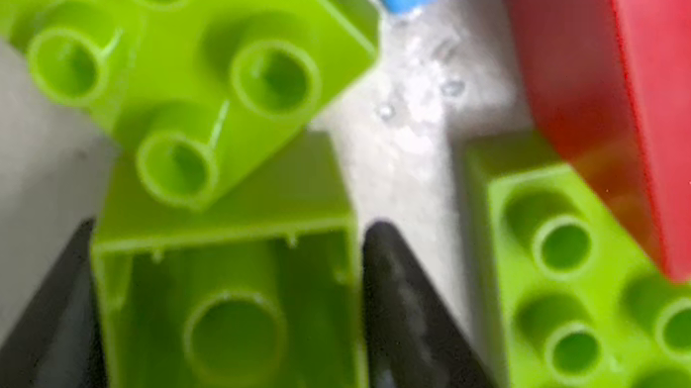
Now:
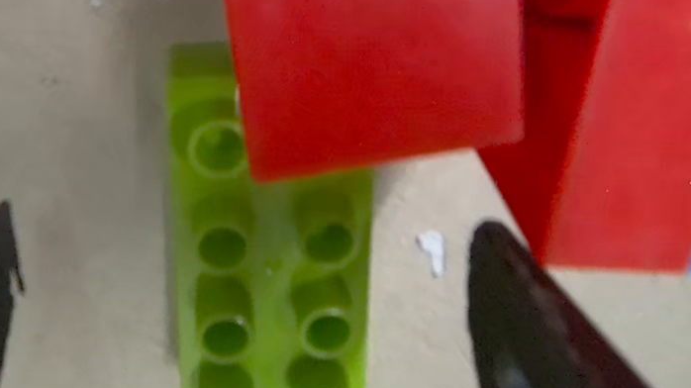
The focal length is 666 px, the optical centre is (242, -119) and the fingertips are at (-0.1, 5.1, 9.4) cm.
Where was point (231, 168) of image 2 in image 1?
[576, 265]
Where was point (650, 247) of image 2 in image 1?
out of view
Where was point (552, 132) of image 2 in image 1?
out of view
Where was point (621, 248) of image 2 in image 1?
out of view
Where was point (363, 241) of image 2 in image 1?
out of view
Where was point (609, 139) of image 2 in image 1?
out of view
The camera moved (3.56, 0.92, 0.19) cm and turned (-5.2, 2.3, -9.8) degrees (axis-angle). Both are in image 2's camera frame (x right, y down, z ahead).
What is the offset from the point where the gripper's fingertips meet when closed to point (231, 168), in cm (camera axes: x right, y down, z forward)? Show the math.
In image 1: (576, 265)
Lens distortion: small
Without the rotation = (576, 265) rotated by (5.2, -2.3, 9.8) degrees = (468, 228)
Disparity in x = 468 - 231 = 237 px
Pixels from centre = 468 - 242 = 226 px
Depth = (focal length * move right - pixels from centre * move ahead) / disparity = (666 * 3.56 - 226 * 0.19) / 237 = (2370.96 - 42.94) / 237 = 2328.02 / 237 = 9.8 cm
Right of the camera: about -0.2 cm
Down from the camera: about 4.0 cm
From the fingertips = (right, down, depth) - fingertips = (-0.2, 4.0, 9.8) - (-0.1, 5.1, 9.4) = (-0.1, -1.1, 0.4) cm
Between the fingers? maybe
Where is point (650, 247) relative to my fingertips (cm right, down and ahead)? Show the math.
In image 1: out of view, so can't triangulate
Depth: about 8.2 cm
Right of the camera: about 5.0 cm
Down from the camera: about 4.2 cm
From the fingertips = (right, down, depth) - fingertips = (5.0, 4.2, 8.2) - (-0.1, 5.1, 9.4) = (5.1, -0.9, -1.2) cm
Between the fingers? no
